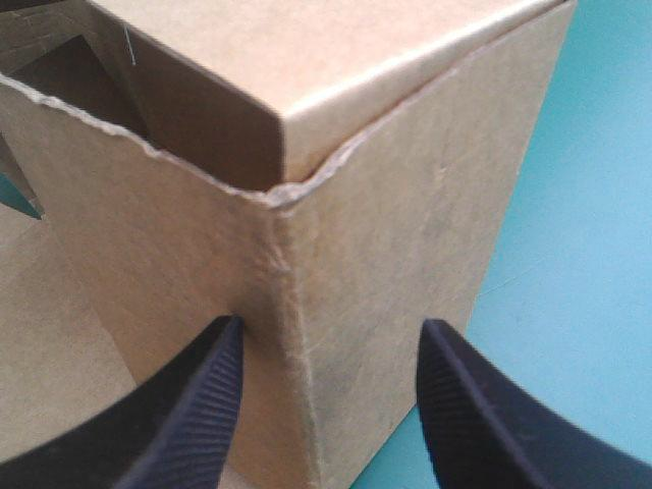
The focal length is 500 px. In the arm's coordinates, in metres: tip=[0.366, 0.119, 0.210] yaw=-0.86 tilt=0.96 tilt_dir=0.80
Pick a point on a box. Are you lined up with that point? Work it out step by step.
Box: pixel (313, 191)
Going straight down, the gripper lands at: (330, 353)
Gap right in the picture ≈ 0.002 m
Gap up in the picture ≈ 0.013 m
Picture right, in the arm's axes = (cos(yaw), sin(yaw)) = (cos(-0.86), sin(-0.86)) = (0.652, -0.758)
Picture up, in the arm's axes = (-sin(yaw), cos(yaw)) = (0.758, 0.652)
Move = gap right × picture right + gap up × picture up = 0.002 × (0.652, -0.758) + 0.013 × (0.758, 0.652) = (0.011, 0.007) m
Goal = tip + move = (0.366, 0.119) + (0.011, 0.007) = (0.377, 0.126) m
Length of the move = √(0.011² + 0.007²) = 0.013 m
Lined up (within 0.02 m)? 0.013 < 0.02, so yes
